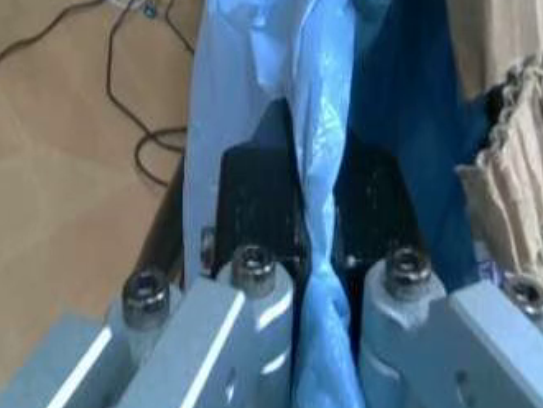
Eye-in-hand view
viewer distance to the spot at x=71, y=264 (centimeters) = 92
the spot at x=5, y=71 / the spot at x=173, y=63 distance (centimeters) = 36
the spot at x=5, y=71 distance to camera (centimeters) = 102
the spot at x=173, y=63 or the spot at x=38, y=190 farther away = spot at x=173, y=63
